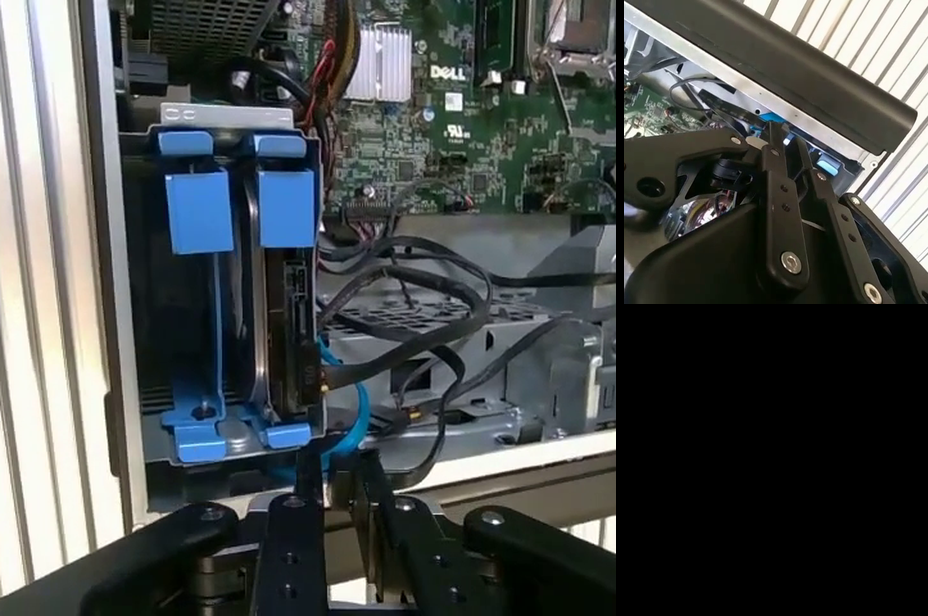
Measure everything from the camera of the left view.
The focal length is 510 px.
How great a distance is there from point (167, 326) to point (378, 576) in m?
0.23

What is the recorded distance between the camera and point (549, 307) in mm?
324

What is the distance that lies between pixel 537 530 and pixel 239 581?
0.189ft

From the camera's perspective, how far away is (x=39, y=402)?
30.4 centimetres

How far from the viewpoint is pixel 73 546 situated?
1.044 ft

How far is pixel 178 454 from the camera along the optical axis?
0.17m

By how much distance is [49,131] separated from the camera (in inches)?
11.48

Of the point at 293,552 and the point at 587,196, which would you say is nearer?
the point at 293,552

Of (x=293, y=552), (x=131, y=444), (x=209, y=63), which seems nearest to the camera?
(x=293, y=552)

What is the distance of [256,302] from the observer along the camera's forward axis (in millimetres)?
188

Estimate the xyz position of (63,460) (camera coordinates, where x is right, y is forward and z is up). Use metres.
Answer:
(-0.154, 0.312, -0.096)

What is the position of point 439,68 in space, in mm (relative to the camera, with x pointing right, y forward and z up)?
(86, 334, 156)

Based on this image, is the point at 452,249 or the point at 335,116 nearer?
the point at 335,116

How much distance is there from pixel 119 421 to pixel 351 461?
0.07 meters

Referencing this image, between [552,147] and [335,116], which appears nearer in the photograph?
[335,116]

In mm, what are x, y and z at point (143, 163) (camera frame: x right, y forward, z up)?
(-55, 168, 48)

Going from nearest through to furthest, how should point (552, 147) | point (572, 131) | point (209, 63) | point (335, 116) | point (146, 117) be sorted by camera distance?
point (146, 117), point (209, 63), point (335, 116), point (572, 131), point (552, 147)

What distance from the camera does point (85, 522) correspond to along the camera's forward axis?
0.32 metres

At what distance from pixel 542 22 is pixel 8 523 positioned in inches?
18.96

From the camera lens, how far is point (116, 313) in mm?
153

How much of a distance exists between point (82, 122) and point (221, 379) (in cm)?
18.8

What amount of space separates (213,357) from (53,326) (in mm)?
139

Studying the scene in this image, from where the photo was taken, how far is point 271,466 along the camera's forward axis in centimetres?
18.7
